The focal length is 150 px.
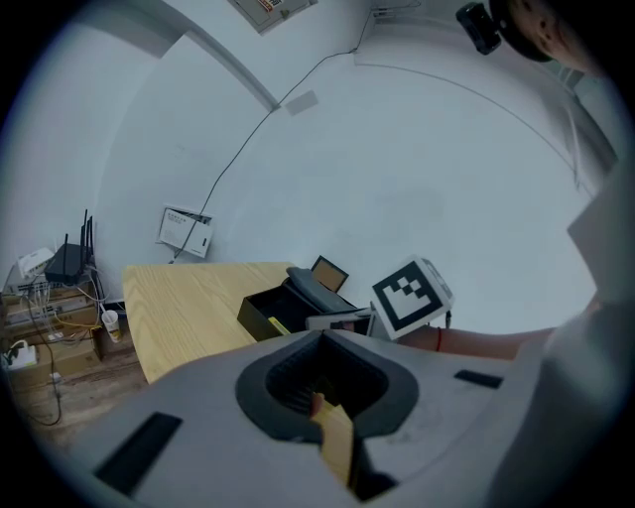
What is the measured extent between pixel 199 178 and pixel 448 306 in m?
1.018

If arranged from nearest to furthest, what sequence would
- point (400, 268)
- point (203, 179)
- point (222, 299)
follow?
point (400, 268) < point (222, 299) < point (203, 179)

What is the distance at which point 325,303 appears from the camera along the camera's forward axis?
0.330 meters

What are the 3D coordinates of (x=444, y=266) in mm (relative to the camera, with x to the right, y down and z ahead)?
(485, 48, 474)

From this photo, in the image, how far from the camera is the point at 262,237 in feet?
2.517

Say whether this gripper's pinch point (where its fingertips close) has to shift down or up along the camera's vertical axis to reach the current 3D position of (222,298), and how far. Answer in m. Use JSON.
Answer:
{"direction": "down", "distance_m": 0.041}

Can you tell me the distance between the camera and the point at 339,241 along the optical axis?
0.626 metres

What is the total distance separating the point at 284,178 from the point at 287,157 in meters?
0.131

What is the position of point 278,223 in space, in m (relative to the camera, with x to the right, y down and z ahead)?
(-0.203, -0.152, 0.734)

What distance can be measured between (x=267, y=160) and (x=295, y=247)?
562 millimetres

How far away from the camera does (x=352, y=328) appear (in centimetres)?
17.6

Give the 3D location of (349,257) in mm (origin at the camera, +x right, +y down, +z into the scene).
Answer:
(129, 15, 610)

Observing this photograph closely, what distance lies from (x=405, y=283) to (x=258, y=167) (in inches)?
38.15

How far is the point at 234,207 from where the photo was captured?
840mm

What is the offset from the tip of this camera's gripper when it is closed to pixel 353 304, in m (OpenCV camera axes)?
(0.139, 0.158, 0.491)

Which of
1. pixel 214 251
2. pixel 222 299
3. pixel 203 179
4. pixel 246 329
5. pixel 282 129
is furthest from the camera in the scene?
pixel 214 251

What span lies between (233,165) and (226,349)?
940 mm

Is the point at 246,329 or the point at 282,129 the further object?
the point at 282,129

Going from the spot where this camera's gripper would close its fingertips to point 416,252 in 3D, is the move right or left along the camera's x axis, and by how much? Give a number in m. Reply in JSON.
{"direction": "right", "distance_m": 0.368}

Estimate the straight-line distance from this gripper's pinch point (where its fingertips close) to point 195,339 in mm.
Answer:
216

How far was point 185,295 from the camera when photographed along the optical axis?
0.224 m

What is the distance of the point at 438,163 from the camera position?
0.478 meters

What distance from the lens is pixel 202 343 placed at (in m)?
0.172

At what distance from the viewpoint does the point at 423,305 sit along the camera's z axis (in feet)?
0.386

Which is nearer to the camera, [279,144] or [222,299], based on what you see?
[222,299]

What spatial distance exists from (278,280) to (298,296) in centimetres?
18.4

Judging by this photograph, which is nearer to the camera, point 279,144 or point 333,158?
point 333,158
